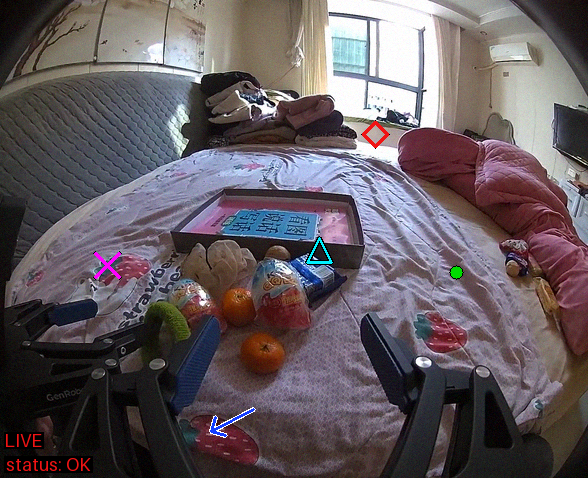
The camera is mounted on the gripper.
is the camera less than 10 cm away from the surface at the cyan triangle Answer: no
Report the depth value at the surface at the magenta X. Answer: about 28.4 cm
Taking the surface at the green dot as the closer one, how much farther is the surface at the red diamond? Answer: about 217.2 cm
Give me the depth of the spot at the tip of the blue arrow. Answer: about 13.3 cm
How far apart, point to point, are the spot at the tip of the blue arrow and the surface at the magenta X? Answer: about 31.2 cm
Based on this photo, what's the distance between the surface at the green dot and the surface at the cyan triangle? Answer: about 23.3 cm
